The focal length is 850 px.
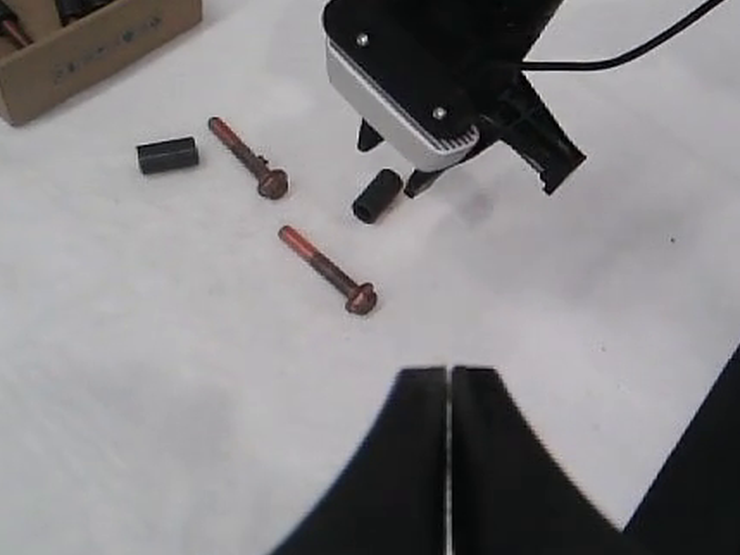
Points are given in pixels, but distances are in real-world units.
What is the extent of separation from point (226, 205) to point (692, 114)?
0.33 meters

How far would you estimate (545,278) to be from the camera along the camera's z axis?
1.642ft

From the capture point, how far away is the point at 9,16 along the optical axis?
545 millimetres

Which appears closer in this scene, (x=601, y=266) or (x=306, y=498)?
(x=306, y=498)

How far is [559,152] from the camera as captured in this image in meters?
0.38

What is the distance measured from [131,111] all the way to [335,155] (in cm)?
12.8

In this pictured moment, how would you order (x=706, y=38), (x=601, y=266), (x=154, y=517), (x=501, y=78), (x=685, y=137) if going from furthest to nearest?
(x=706, y=38), (x=685, y=137), (x=601, y=266), (x=154, y=517), (x=501, y=78)

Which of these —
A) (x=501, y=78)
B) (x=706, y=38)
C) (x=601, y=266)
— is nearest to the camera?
(x=501, y=78)

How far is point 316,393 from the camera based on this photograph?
0.45 m

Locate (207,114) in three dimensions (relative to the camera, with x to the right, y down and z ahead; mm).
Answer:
(-102, -103, 540)

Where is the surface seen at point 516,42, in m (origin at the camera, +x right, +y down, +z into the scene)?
(0.063, -0.101, 0.356)

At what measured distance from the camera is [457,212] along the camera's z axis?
20.47 inches

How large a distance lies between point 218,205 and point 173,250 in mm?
39

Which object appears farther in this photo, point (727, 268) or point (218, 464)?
point (727, 268)

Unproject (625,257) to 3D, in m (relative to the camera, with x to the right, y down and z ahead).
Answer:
(0.157, -0.012, 0.515)

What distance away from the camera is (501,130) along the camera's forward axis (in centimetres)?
37.3

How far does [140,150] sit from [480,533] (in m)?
0.46

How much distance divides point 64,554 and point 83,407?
0.07m

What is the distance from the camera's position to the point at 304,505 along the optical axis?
16.55 inches

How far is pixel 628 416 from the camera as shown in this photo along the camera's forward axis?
46.0 cm

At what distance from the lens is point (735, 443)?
1.500ft

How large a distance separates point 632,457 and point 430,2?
0.842ft

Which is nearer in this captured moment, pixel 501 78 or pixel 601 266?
pixel 501 78
